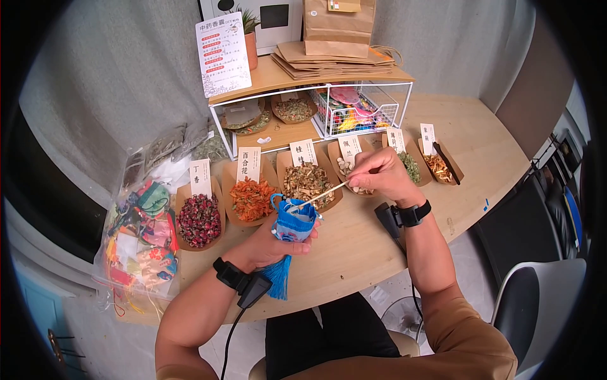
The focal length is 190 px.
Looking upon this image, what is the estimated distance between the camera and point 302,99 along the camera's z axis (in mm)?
568

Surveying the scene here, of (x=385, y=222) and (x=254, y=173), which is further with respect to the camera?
(x=254, y=173)

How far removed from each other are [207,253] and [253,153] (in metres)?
0.248

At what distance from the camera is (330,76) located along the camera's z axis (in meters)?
0.356

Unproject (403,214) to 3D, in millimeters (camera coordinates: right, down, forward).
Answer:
(179, 45, 303)

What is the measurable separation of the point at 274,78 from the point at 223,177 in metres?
0.248

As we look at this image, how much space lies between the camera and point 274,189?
1.348 ft

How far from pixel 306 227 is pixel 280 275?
4.84 inches

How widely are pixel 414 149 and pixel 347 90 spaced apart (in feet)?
0.873

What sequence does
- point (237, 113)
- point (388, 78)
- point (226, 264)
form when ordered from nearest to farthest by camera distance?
1. point (226, 264)
2. point (388, 78)
3. point (237, 113)

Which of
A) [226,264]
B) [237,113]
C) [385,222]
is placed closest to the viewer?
[226,264]

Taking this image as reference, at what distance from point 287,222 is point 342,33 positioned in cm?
41.3

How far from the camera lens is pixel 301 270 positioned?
1.126ft

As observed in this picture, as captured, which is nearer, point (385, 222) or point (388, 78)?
point (385, 222)

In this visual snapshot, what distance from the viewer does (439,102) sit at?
2.253ft

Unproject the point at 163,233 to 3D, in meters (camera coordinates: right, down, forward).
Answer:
(-0.307, 0.101, 0.348)

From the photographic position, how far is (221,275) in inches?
10.72

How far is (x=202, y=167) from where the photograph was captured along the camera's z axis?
412mm

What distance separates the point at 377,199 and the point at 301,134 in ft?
0.818

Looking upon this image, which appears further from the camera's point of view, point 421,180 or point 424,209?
point 421,180

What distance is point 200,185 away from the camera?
0.411 meters

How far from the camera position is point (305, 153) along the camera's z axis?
45.6cm

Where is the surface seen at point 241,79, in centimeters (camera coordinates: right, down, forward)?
(-11.7, -21.8, 33.0)
